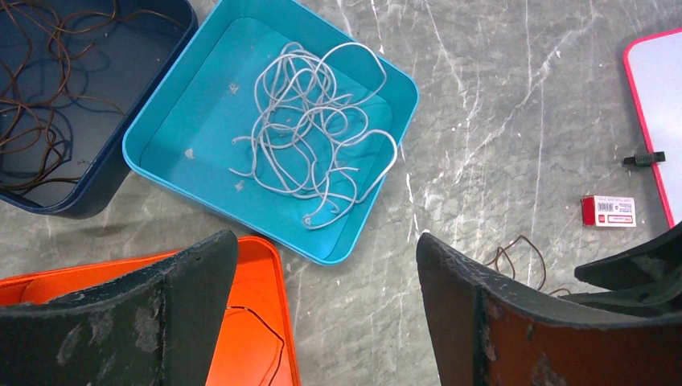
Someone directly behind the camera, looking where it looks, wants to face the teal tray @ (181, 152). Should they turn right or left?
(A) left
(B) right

A

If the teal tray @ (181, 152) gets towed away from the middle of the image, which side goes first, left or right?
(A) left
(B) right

A

